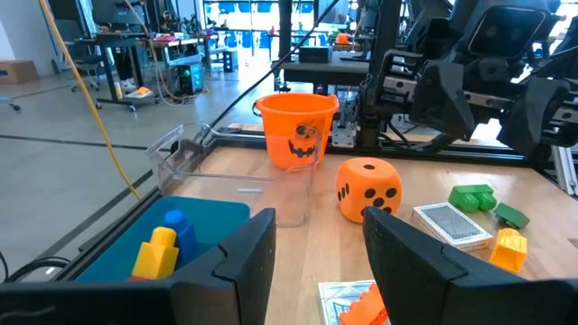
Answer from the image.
Q1. Along the approach axis only, how far from the fingertips to the orange die at (368, 189)?
A1. 28.6 cm

Q2. What lateral offset separates the orange die at (368, 189) from the gripper's fingertips?
A2. 10.0 cm right

